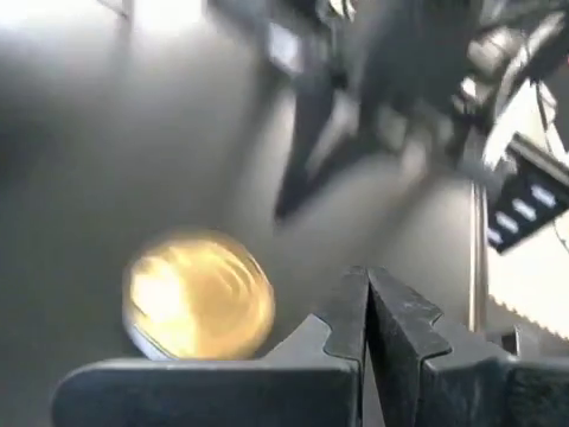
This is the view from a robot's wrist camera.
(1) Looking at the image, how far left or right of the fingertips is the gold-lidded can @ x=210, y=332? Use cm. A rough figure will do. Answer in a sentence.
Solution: Centering the tool tip on the gold-lidded can @ x=210, y=332 calls for a sideways translation of 9 centimeters left.
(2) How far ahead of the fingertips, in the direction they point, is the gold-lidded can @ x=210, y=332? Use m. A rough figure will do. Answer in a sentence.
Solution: For the fingertips to be even with the gold-lidded can @ x=210, y=332, the arm must advance 0.12 meters.
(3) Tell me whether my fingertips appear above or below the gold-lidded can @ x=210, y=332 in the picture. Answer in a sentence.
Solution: In the picture, the fingertips are above the gold-lidded can @ x=210, y=332.
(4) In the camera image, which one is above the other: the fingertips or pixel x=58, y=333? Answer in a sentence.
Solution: The fingertips appear above pixel x=58, y=333 in the camera image.
